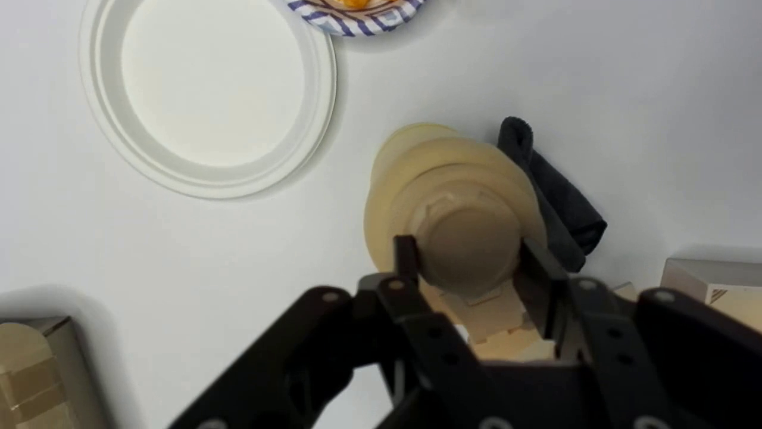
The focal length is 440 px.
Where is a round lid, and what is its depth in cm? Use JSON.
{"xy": [464, 221], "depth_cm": 15.2}
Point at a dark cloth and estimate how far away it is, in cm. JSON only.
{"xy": [575, 224], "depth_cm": 39.8}
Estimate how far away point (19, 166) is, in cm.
42.2
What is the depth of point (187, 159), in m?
0.409
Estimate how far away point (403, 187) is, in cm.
19.7
